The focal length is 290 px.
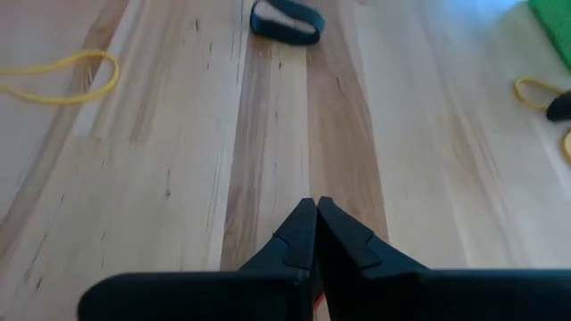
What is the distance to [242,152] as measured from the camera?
0.547 feet

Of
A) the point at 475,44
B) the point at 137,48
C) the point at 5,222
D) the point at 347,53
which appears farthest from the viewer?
the point at 475,44

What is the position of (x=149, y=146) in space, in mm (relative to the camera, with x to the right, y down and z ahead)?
(-78, -8, 159)

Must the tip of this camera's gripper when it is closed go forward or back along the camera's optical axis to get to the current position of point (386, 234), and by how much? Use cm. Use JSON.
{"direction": "forward", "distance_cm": 4.8}

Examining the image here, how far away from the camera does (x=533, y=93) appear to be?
23.8cm

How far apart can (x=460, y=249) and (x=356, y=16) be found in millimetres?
198

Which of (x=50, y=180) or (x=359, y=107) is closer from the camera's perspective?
(x=50, y=180)

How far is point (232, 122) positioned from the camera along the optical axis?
17.5 centimetres

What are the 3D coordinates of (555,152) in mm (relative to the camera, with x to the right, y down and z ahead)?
(193, -6, 209)

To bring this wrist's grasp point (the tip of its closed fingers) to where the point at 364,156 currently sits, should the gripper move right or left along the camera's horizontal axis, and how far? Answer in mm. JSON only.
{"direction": "right", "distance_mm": 35}

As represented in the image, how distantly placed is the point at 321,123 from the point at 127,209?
0.394ft

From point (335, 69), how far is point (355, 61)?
21 millimetres

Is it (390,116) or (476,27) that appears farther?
(476,27)

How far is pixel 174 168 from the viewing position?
155mm

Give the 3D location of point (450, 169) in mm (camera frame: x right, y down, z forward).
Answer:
(103, 6, 186)

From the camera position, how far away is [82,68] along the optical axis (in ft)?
0.576

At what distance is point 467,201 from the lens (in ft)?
0.581

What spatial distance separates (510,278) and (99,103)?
0.196 m

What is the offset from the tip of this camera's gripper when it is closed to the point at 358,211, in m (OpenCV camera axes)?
(0.027, 0.010, 0.052)

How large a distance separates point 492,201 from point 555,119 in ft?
0.355

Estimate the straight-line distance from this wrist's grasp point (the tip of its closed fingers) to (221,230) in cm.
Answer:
5.9

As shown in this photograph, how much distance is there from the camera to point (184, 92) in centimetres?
18.0

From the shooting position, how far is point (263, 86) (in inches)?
7.59

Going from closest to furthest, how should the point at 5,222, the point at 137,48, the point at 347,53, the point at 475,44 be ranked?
the point at 5,222, the point at 137,48, the point at 347,53, the point at 475,44

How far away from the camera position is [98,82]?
173 mm

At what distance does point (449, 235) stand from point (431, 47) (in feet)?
0.538

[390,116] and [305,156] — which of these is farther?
[390,116]
